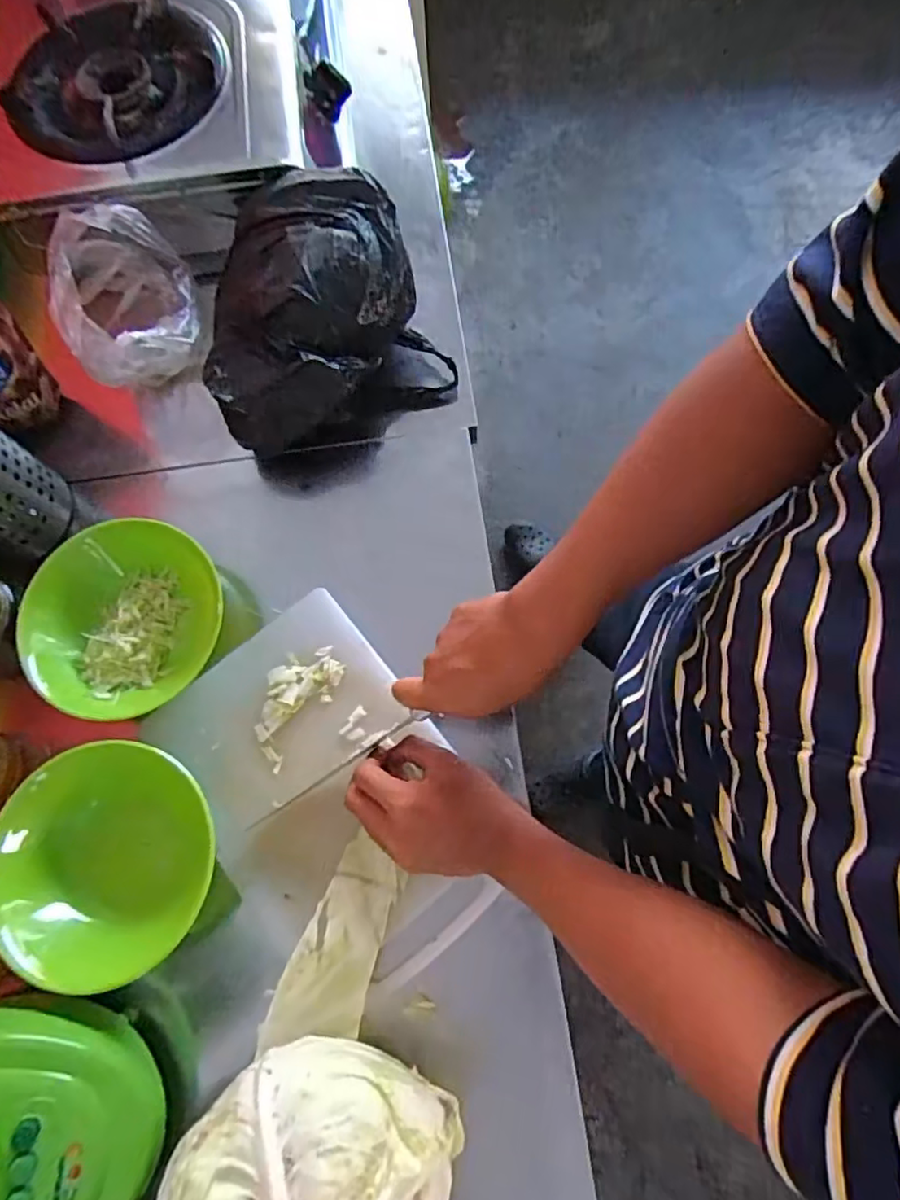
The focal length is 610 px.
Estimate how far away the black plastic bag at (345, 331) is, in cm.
58.8
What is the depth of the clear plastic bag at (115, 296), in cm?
58.1
